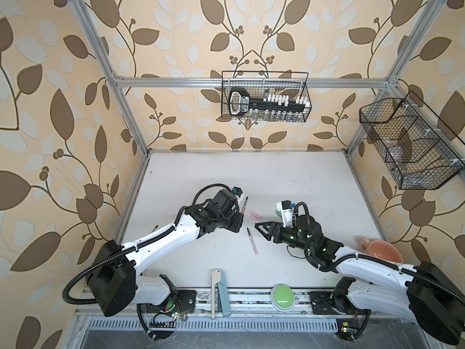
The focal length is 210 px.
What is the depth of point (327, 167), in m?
1.160
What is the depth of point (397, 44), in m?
0.824
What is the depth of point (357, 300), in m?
0.606
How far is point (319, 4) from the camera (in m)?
0.734
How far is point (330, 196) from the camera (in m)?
1.040
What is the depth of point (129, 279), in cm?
40.6
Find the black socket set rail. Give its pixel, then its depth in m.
(240, 102), 0.847 m
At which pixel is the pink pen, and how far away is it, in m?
(253, 245), 0.883 m
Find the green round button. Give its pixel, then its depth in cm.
(282, 298), 74.1 cm
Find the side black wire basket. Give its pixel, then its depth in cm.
(416, 146), 76.2 cm
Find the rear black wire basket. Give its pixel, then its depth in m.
(246, 96), 0.828 m
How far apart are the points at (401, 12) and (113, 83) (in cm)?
113.7
